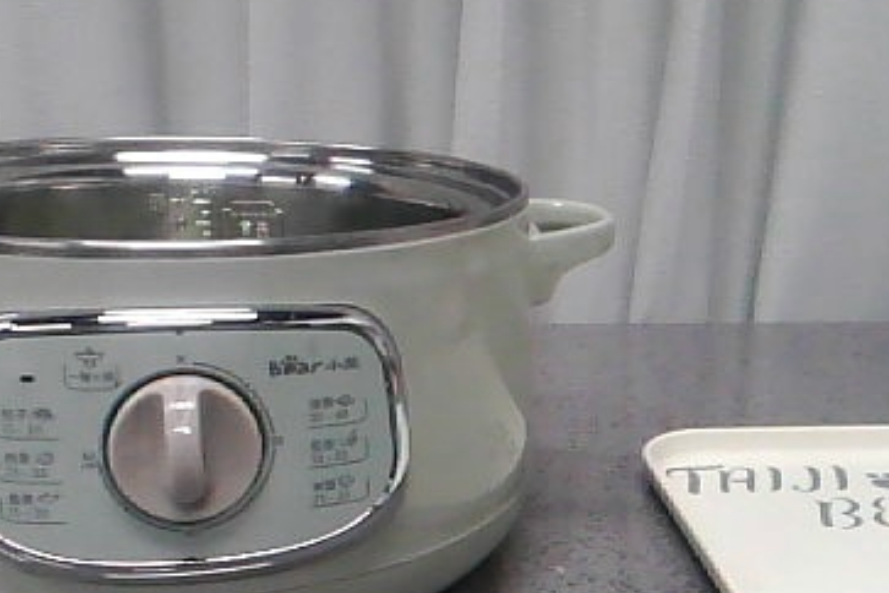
<question>Can the hand, opened 2 centimetres, get around the round dial?
Options: No | Yes</question>
<answer>No</answer>
